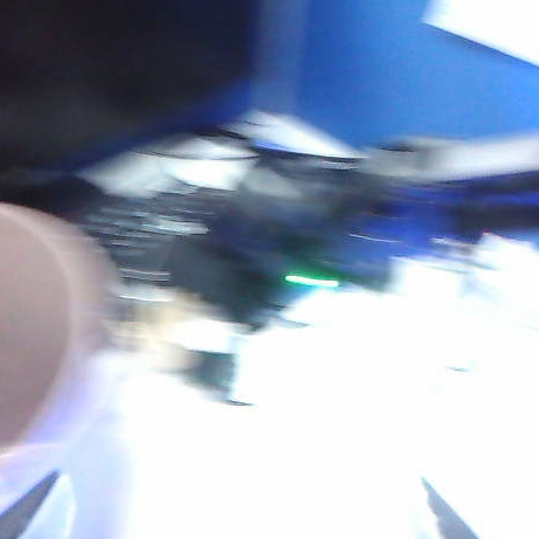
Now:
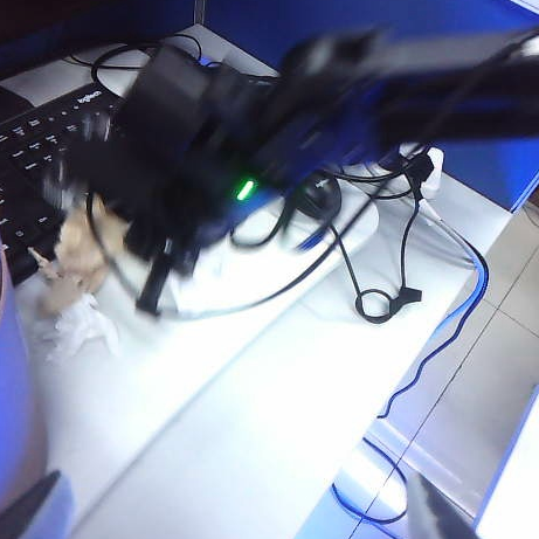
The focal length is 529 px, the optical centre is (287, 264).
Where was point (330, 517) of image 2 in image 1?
out of view
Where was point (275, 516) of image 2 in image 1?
out of view
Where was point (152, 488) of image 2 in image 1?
out of view
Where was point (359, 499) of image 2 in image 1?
out of view
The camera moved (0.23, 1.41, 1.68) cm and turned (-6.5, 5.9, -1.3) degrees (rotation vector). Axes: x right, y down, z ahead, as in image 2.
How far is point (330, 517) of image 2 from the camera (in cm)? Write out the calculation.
In image 1: out of view, so can't triangulate
Depth ≈ 123.0 cm
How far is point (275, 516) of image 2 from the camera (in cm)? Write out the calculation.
In image 1: out of view, so can't triangulate
Depth ≈ 45.2 cm
